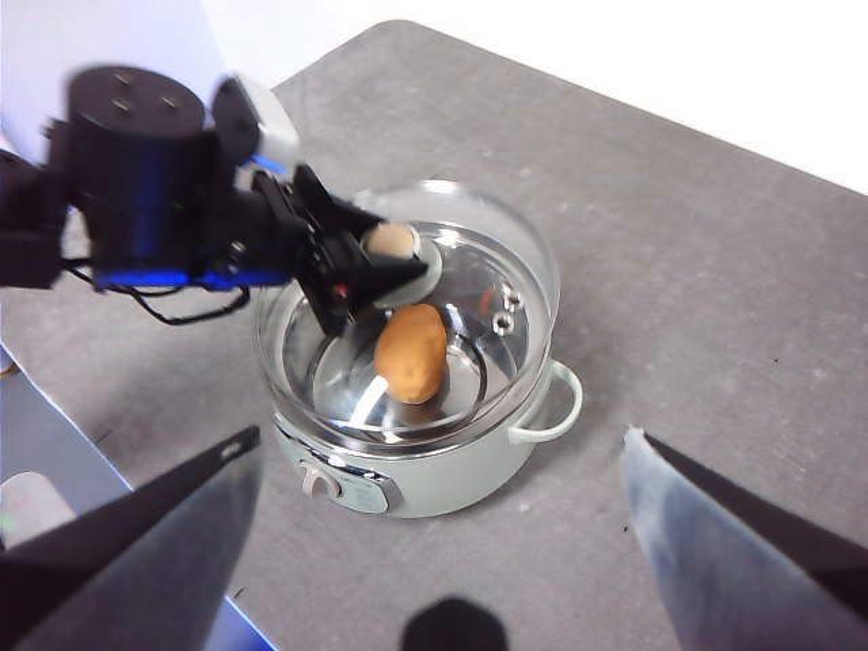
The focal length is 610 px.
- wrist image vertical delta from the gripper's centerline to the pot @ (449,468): Down 7.5 in.
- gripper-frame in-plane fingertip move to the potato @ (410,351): Left 1.1 in / down 5.4 in.
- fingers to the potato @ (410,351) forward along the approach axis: 14.1 in.
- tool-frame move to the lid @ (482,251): Right 1.3 in / down 2.4 in / forward 15.7 in.
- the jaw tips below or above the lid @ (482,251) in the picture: Below.
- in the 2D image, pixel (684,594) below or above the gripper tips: Below.
